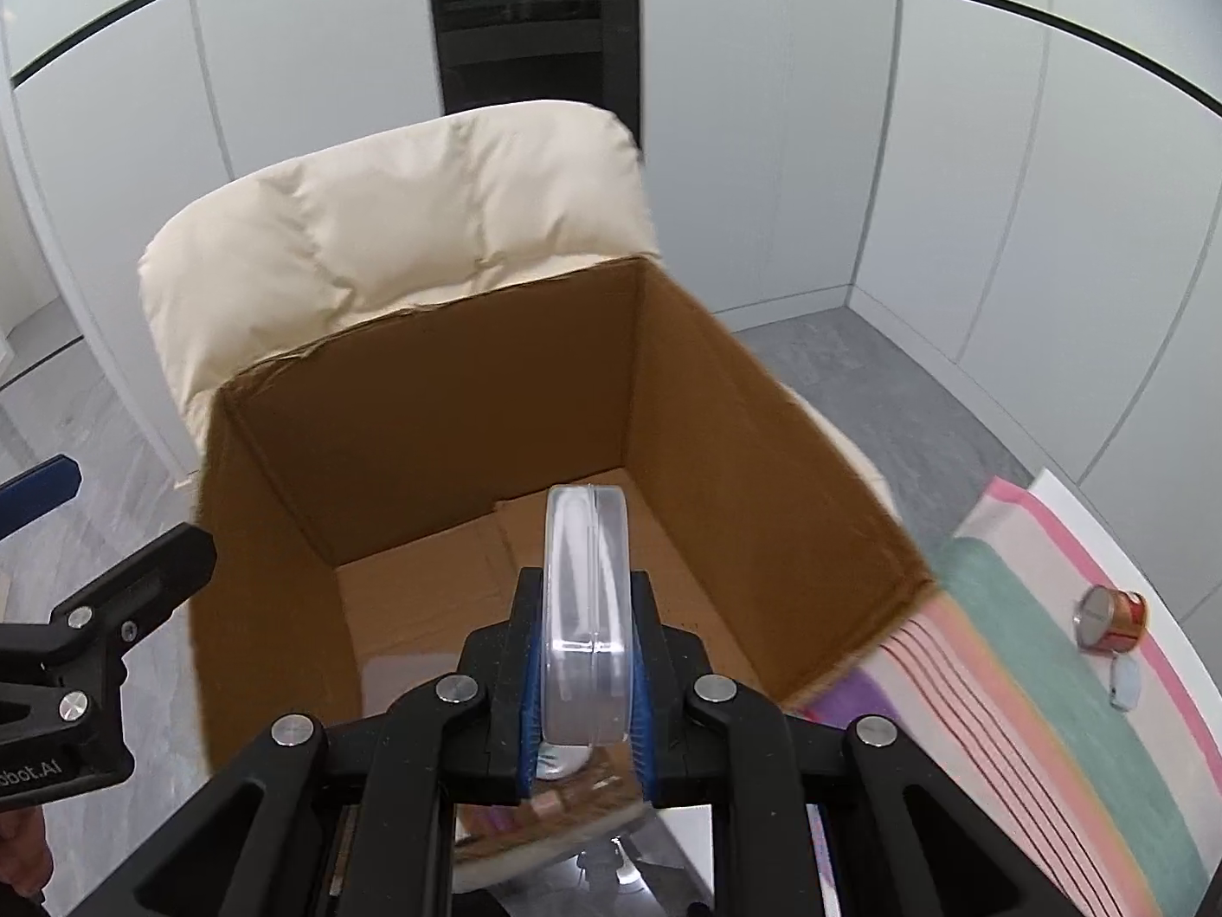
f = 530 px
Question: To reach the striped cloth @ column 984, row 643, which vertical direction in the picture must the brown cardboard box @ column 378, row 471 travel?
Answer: Down.

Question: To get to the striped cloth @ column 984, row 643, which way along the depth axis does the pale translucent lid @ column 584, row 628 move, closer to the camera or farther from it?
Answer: Farther.

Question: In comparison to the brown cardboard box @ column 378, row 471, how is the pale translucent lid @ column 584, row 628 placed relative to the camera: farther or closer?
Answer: Closer.

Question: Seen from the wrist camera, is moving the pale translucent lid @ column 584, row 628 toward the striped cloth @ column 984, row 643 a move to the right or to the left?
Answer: Right.

